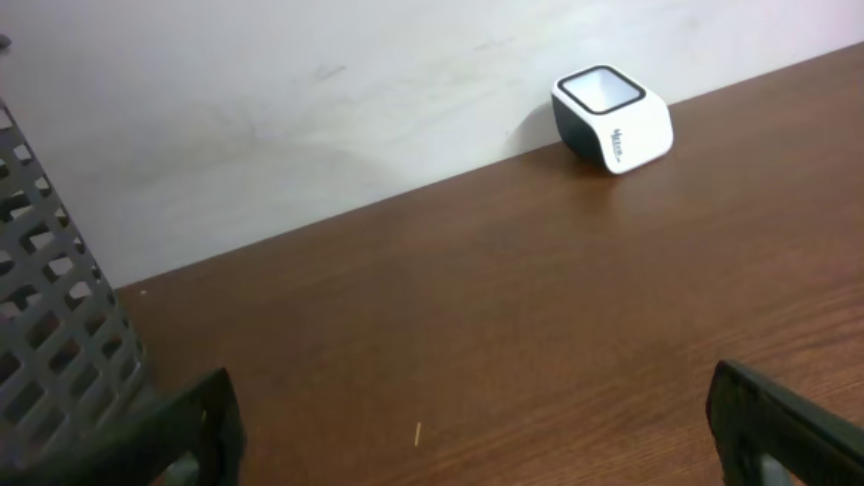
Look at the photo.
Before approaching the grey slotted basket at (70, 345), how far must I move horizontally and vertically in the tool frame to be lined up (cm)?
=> left 27.4 cm, down 14.5 cm
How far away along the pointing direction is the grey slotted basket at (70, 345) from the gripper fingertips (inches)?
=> around 7.1 in
